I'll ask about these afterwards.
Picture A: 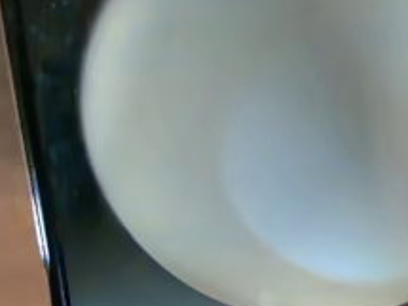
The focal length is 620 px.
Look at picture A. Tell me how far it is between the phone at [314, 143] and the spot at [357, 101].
8 mm.
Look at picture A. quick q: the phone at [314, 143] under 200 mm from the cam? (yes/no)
Yes.
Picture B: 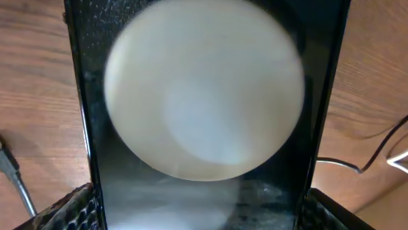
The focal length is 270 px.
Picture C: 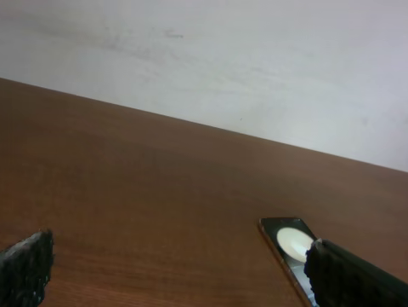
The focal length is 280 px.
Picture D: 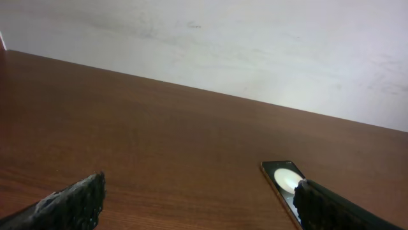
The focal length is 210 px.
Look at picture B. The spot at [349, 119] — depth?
290 mm.
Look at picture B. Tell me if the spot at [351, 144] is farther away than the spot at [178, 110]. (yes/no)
Yes.
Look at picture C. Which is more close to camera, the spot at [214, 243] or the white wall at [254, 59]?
The spot at [214, 243].
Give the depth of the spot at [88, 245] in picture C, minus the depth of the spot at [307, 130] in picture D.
-260 mm.
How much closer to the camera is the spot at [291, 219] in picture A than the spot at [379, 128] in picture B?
264 mm.
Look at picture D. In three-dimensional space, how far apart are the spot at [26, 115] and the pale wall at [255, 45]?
530 mm.
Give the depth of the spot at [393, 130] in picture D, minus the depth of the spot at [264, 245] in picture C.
312 mm.
